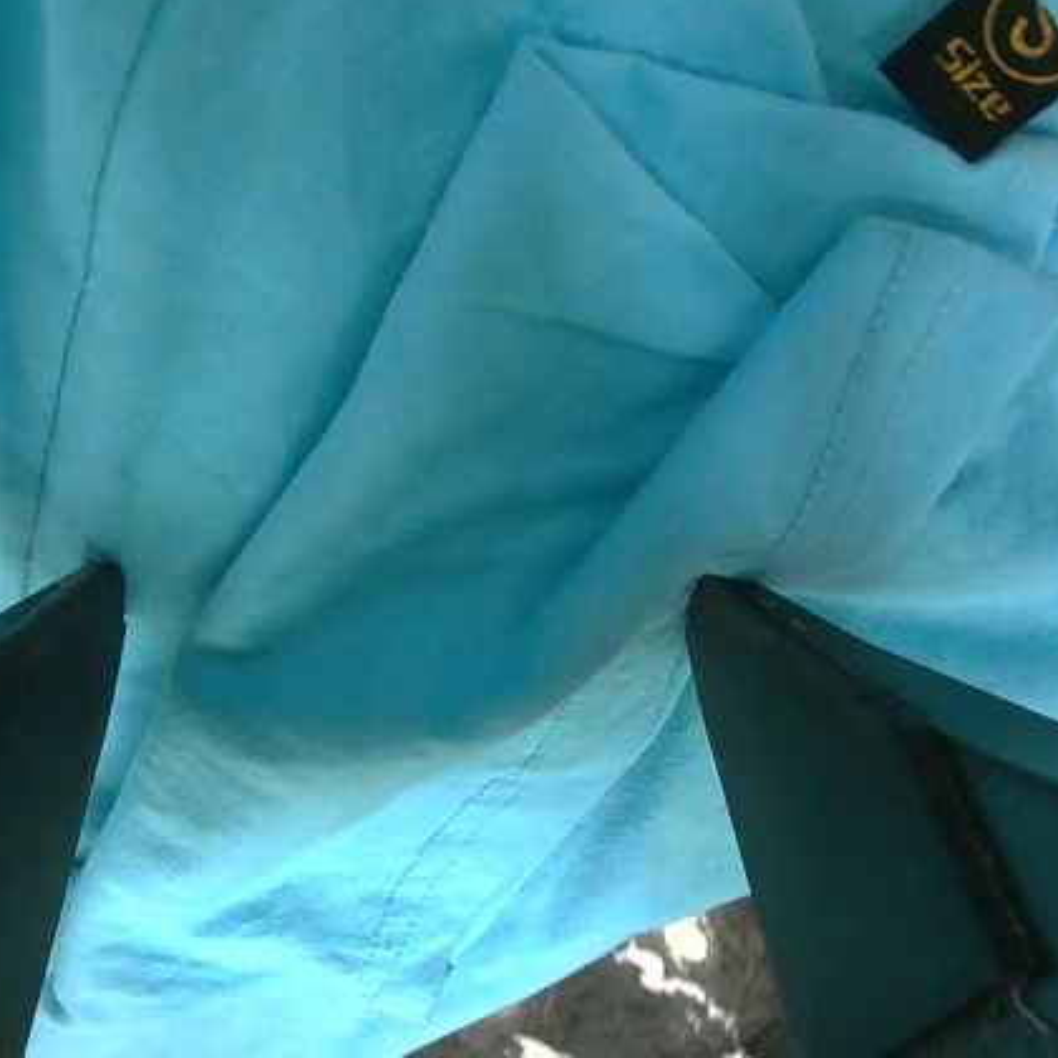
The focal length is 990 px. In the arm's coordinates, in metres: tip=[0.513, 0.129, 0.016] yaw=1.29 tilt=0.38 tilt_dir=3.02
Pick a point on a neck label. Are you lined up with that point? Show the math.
Neck label: pixel (981, 56)
Going straight down, the gripper lands at: (401, 592)
Gap right in the image ~ 0.066 m
Gap up in the image ~ 0.075 m
Image right, in the arm's axes = (cos(yaw), sin(yaw)) = (cos(1.29), sin(1.29)) = (0.277, 0.961)
Image up, in the arm's axes = (-sin(yaw), cos(yaw)) = (-0.961, 0.277)
Move = gap right * image right + gap up * image up = 0.066 * (0.277, 0.961) + 0.075 * (-0.961, 0.277) = (-0.054, 0.084) m
Target = tip + move = (0.513, 0.129) + (-0.054, 0.084) = (0.459, 0.213) m
Distance to move = sqrt((-0.054)**2 + 0.084**2) = 0.100 m
Lined up (within 0.02 m)? 0.100 >= 0.02, so no
